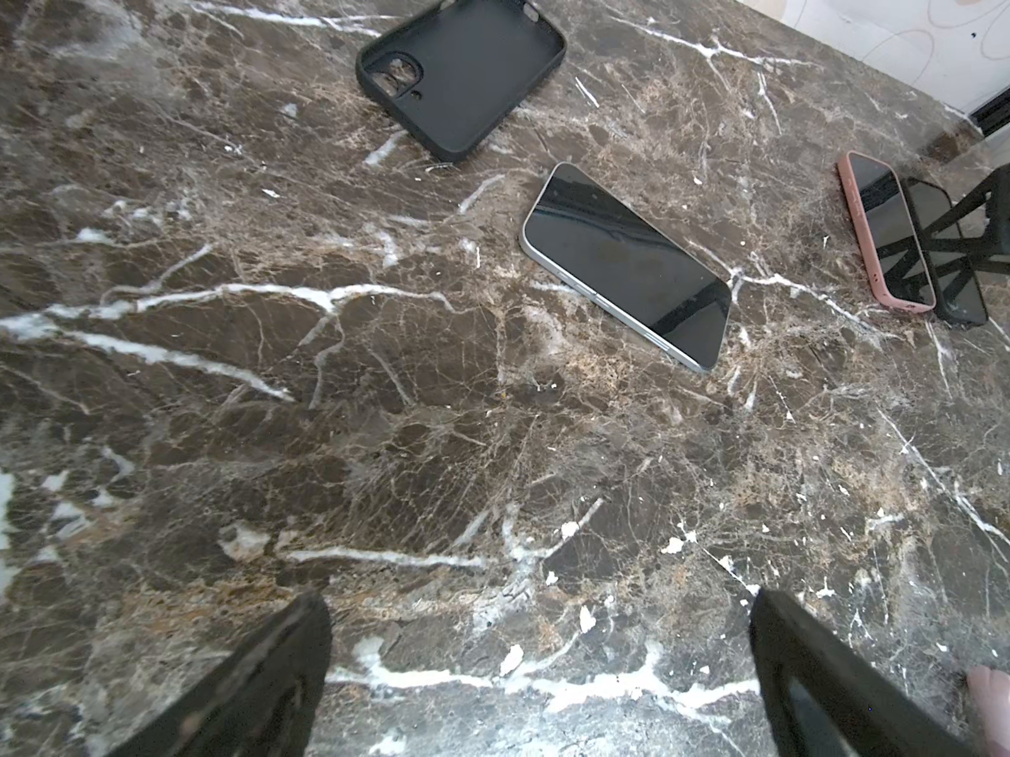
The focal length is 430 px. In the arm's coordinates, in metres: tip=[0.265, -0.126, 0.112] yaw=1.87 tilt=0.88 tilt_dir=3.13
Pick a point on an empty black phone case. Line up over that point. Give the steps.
Empty black phone case: pixel (465, 72)
Spot straight below the gripper: (452, 588)
Offset right in the picture ≈ -0.013 m (measured parallel to the ground, though from here the point appears right of the landing spot)
Offset up in the picture ≈ 0.281 m
Picture right, in the arm's axes = (cos(yaw), sin(yaw)) = (cos(1.87), sin(1.87)) = (-0.295, 0.956)
Picture up, in the arm's axes = (-sin(yaw), cos(yaw)) = (-0.956, -0.295)
Move = offset right × picture right + offset up × picture up = -0.013 × (-0.295, 0.956) + 0.281 × (-0.956, -0.295) = (-0.265, -0.095) m
New position = tip + move = (0.265, -0.126) + (-0.265, -0.095) = (0.000, -0.221) m
Distance to move = √((-0.265)² + (-0.095)²) = 0.282 m
Lined up already (within 0.02 m)? 0.282 ≥ 0.02, so no
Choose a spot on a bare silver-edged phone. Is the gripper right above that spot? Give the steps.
Bare silver-edged phone: pixel (625, 266)
Spot straight below the gripper: (452, 588)
Offset right in the picture ≈ 0.094 m
Offset up in the picture ≈ 0.169 m
Picture right, in the arm's axes = (cos(yaw), sin(yaw)) = (cos(1.87), sin(1.87)) = (-0.295, 0.956)
Picture up, in the arm's axes = (-sin(yaw), cos(yaw)) = (-0.956, -0.295)
Move = offset right × picture right + offset up × picture up = 0.094 × (-0.295, 0.956) + 0.169 × (-0.956, -0.295) = (-0.189, 0.040) m
New position = tip + move = (0.265, -0.126) + (-0.189, 0.040) = (0.076, -0.086) m
Distance to move = √((-0.189)² + 0.040²) = 0.193 m
Lined up (within 0.02 m)? 0.193 ≥ 0.02, so no
